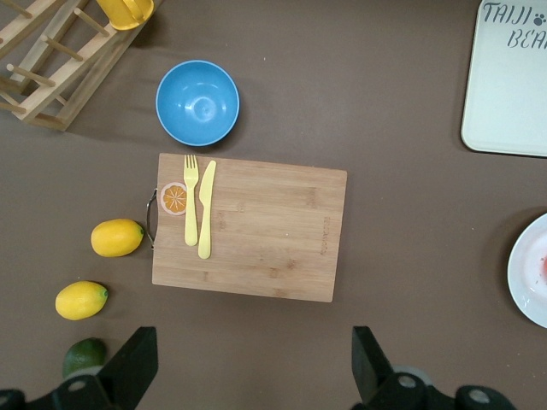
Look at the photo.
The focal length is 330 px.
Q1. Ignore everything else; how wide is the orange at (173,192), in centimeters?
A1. 4.6 cm wide.

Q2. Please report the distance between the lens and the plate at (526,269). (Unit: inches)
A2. The depth is 23.2 in.

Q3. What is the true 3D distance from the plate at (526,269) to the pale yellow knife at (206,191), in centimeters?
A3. The distance is about 58.8 cm.

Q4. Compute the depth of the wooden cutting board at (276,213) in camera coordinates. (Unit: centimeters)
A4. About 57.8 cm.

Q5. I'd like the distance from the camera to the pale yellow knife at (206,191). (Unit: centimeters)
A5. The camera is 57.5 cm from the pale yellow knife at (206,191).

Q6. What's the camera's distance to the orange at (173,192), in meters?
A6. Somewhere near 0.580 m.

